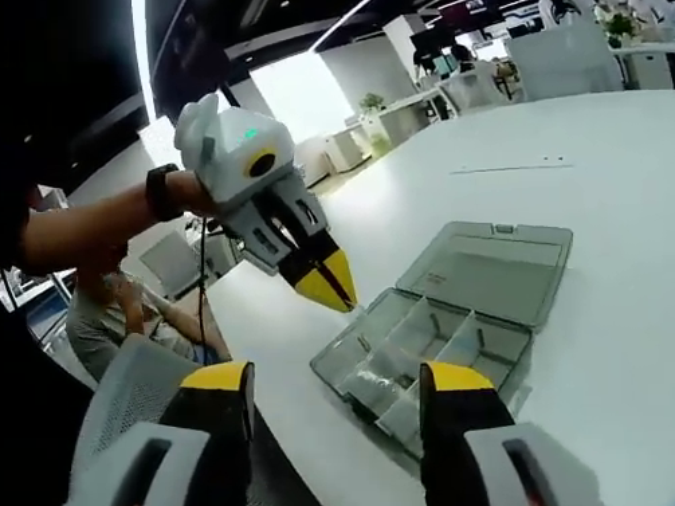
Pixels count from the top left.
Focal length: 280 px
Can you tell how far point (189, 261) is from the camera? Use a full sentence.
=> Point (189, 261) sits 2.29 m from the camera.
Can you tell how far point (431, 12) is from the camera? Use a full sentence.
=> Point (431, 12) sits 4.56 m from the camera.
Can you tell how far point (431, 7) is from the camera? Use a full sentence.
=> Point (431, 7) sits 4.44 m from the camera.
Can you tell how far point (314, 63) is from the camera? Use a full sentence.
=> Point (314, 63) sits 4.65 m from the camera.
